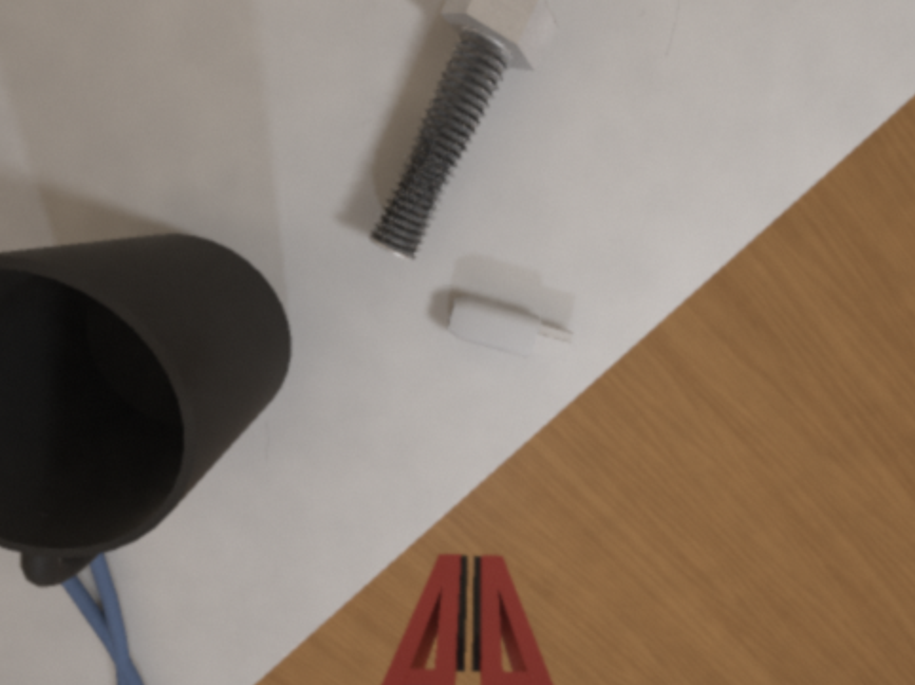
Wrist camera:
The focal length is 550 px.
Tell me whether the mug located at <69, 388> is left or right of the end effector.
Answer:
left
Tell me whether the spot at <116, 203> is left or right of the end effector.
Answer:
left
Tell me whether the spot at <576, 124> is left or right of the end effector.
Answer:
right
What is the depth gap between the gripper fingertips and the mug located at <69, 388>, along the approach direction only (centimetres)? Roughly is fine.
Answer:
~11 cm
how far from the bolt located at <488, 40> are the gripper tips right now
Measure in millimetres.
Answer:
~163 mm
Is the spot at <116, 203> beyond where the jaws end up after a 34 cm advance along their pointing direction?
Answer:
nope
